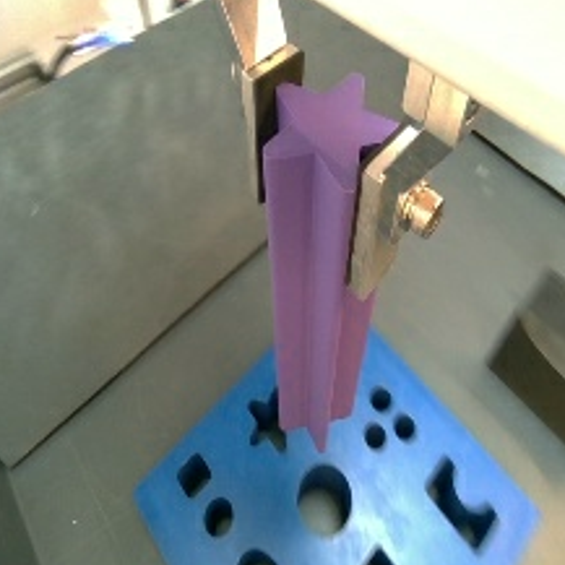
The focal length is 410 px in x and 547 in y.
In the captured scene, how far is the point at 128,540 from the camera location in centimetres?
34.7

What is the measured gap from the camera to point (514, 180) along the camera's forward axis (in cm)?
54.2

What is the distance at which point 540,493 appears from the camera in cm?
35.4

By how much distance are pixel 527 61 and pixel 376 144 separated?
0.067 meters

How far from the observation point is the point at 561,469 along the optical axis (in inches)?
14.26

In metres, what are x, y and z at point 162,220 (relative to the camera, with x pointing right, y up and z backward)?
(-0.124, 0.048, -0.427)

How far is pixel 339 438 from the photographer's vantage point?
33.3 cm

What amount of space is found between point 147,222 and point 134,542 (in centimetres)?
22.6

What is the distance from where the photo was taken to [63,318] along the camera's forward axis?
38.6 centimetres

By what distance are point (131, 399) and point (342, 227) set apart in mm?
344

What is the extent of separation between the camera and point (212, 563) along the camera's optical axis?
291 millimetres

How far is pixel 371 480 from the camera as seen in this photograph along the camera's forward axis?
0.316 m

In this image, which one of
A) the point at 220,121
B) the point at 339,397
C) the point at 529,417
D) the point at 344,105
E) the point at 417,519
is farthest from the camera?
the point at 220,121

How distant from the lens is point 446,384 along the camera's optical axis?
1.334ft

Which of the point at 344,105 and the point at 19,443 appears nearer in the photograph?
the point at 344,105

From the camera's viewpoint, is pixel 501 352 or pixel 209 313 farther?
pixel 209 313

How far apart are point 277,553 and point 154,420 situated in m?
0.167

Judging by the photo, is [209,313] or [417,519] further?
[209,313]

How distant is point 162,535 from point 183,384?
13.1 centimetres

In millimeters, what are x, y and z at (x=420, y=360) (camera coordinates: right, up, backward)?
(144, -61, -419)

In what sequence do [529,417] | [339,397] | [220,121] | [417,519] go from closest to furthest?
[339,397], [417,519], [529,417], [220,121]

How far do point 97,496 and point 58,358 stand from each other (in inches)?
4.09

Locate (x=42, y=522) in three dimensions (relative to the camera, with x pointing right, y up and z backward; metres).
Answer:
(-0.212, -0.159, -0.356)
